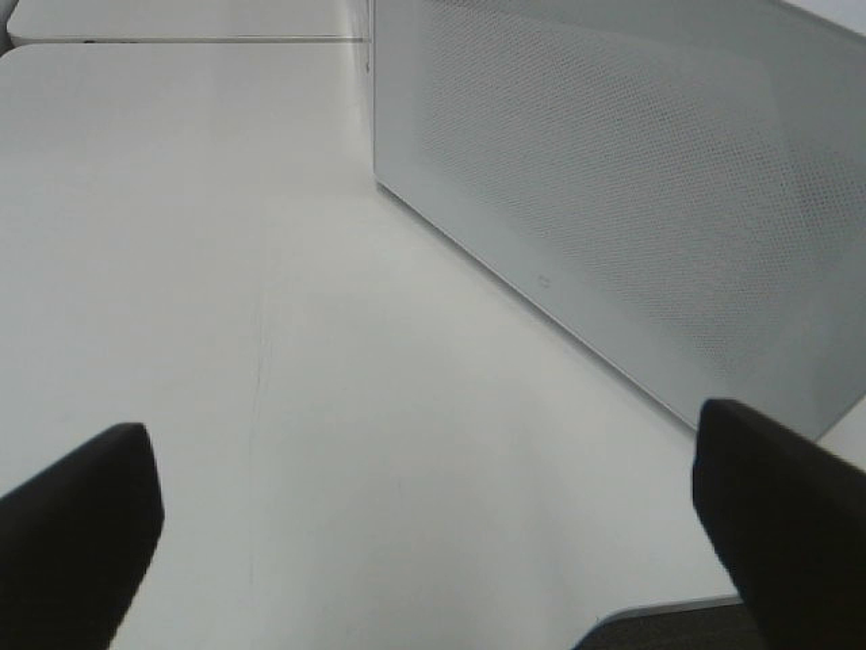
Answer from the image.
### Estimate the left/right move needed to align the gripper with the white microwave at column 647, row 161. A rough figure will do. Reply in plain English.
Around 109 mm right.

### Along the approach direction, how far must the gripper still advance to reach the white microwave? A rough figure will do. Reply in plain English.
About 226 mm, forward only.

